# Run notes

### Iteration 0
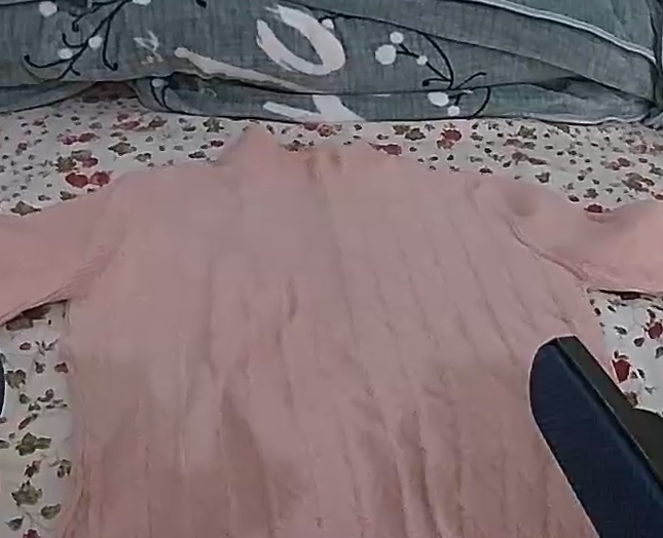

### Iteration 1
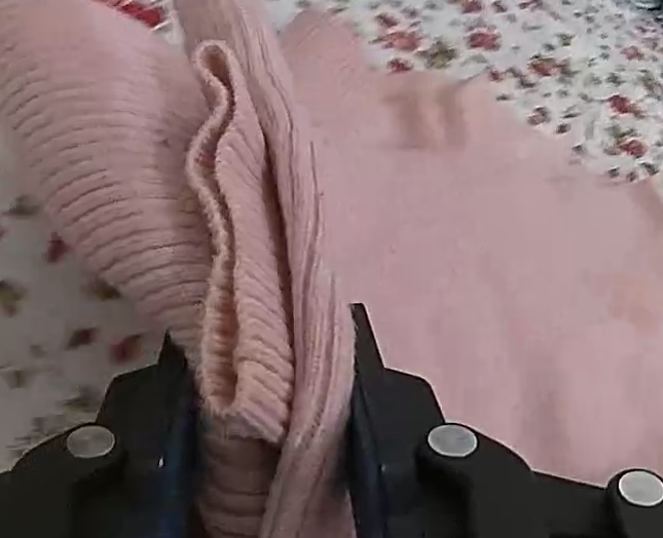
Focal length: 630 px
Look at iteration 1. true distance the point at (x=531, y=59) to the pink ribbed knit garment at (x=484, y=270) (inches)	9.1
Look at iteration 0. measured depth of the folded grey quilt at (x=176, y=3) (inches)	22.8
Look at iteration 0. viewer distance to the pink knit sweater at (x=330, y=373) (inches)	15.1
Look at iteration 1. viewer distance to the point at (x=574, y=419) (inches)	9.0
